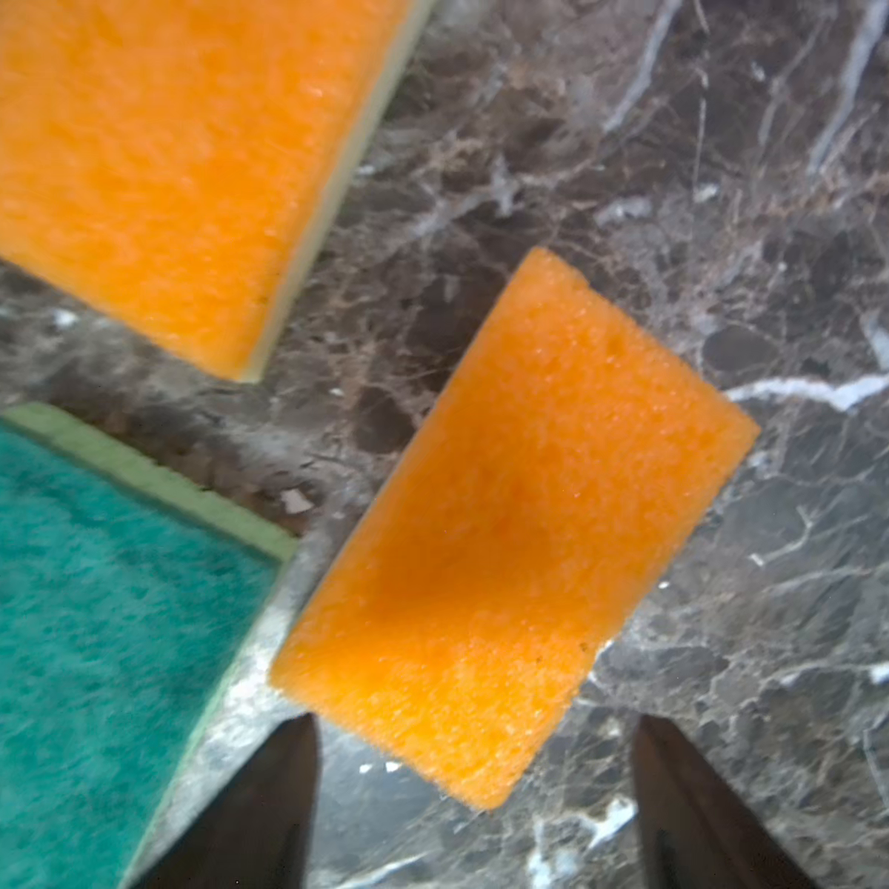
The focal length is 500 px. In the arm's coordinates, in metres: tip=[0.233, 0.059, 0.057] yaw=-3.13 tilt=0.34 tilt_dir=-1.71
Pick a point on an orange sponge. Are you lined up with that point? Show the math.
Orange sponge: pixel (513, 530)
Going straight down, the gripper lands at: (460, 673)
Offset right in the image ≈ 0.012 m
Offset up in the image ≈ 0.033 m
Image right, in the arm's axes = (cos(yaw), sin(yaw)) = (cos(-3.13), sin(-3.13)) = (-1.000, -0.012)
Image up, in the arm's axes = (-sin(yaw), cos(yaw)) = (0.012, -1.000)
Move = offset right × image right + offset up × image up = 0.012 × (-1.000, -0.012) + 0.033 × (0.012, -1.000) = (-0.012, -0.033) m
Target = tip + move = (0.233, 0.059) + (-0.012, -0.033) = (0.221, 0.026) m
Length of the move = √((-0.012)² + (-0.033)²) = 0.035 m
Lined up (within 0.02 m)? 0.035 ≥ 0.02, so no
